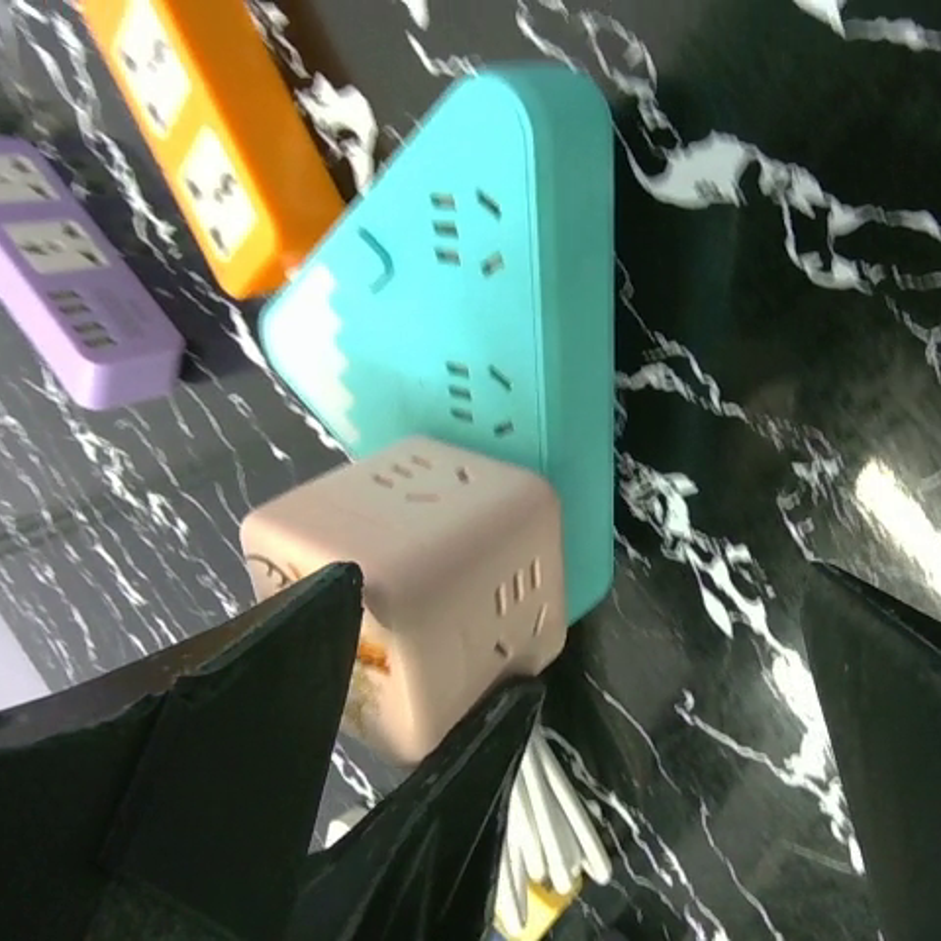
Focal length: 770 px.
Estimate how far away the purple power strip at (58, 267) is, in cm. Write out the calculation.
True size ≈ 5.8 cm
Opposite edges: (6, 307), (103, 234)
Size in pixels = √((103 − 6)² + (307 − 234)²) = 121 px
Depth = focal length × true size ÷ size in pixels = 770 × 5.8 ÷ 121 = 36.9 cm
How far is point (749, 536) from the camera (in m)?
0.22
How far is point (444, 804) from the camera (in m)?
0.17
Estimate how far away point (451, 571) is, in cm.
16.2
